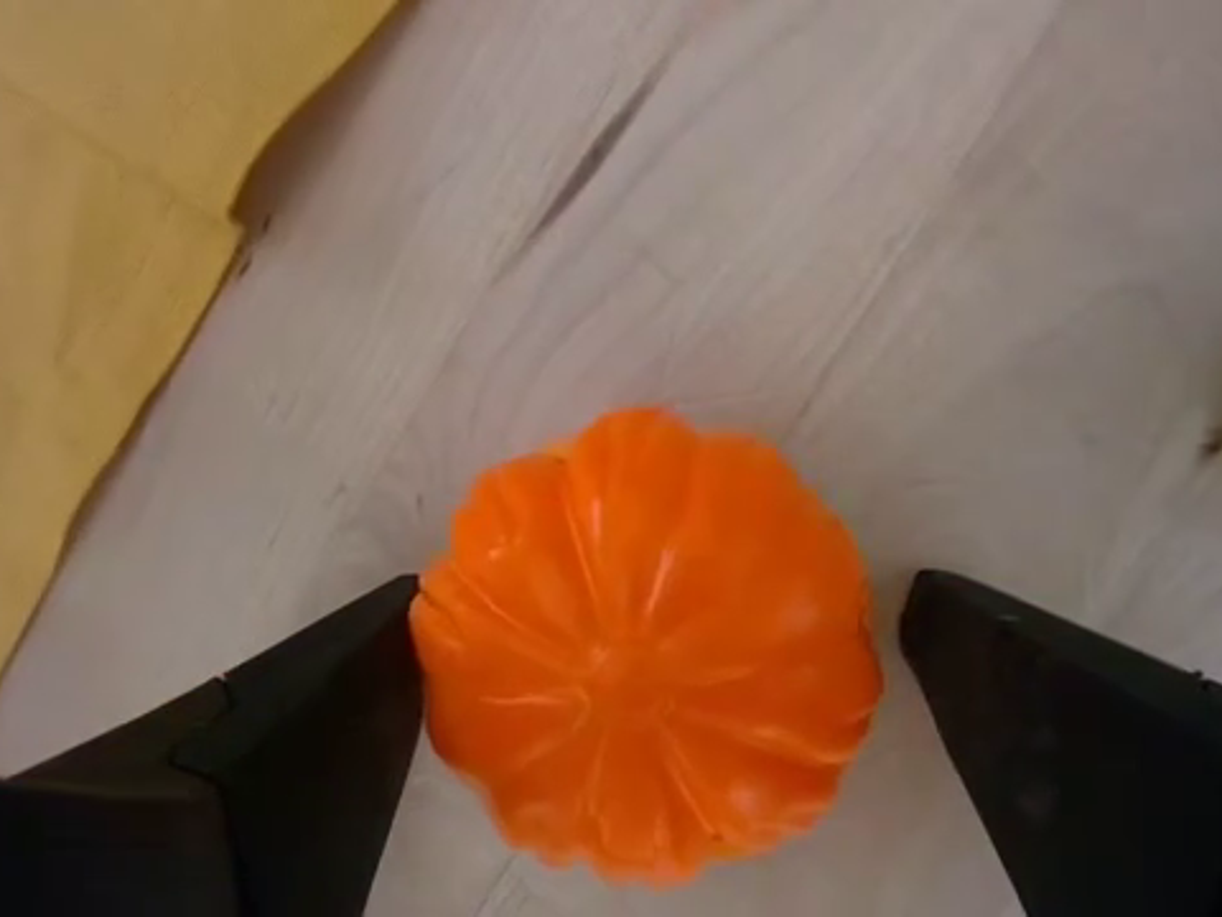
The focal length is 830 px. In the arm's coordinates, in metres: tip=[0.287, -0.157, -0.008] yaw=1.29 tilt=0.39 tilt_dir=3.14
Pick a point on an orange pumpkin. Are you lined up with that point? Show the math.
Orange pumpkin: pixel (647, 640)
Going straight down, the gripper lands at: (657, 610)
Gap right in the picture ~ 0.000 m
Gap up in the picture ~ 0.002 m
Picture right, in the arm's axes = (cos(yaw), sin(yaw)) = (cos(1.29), sin(1.29)) = (0.277, 0.961)
Picture up, in the arm's axes = (-sin(yaw), cos(yaw)) = (-0.961, 0.277)
Move = gap right * picture right + gap up * picture up = 0.000 * (0.277, 0.961) + 0.002 * (-0.961, 0.277) = (-0.002, 0.001) m
New position = tip + move = (0.287, -0.157) + (-0.002, 0.001) = (0.285, -0.156) m
Length of the move = sqrt((-0.002)**2 + 0.001**2) = 0.002 m
Lined up (within 0.02 m)? 0.002 < 0.02, so yes
